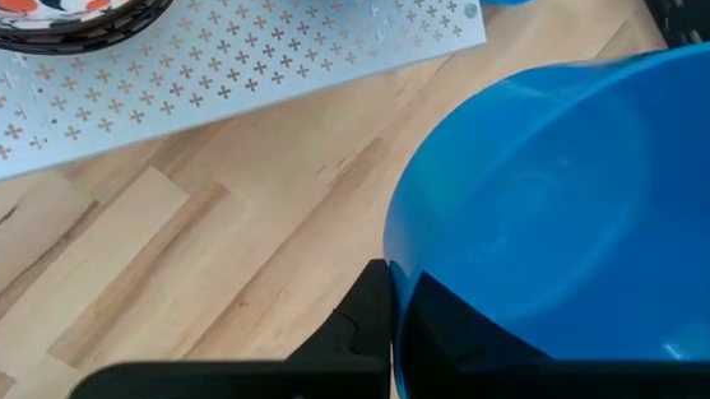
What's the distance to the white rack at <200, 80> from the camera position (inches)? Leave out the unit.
9.2

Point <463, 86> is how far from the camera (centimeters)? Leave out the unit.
44.8

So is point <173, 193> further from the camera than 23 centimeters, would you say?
Yes

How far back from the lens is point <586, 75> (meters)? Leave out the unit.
0.084

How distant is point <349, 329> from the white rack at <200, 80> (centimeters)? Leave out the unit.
20.6

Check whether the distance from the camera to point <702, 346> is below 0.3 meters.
Yes

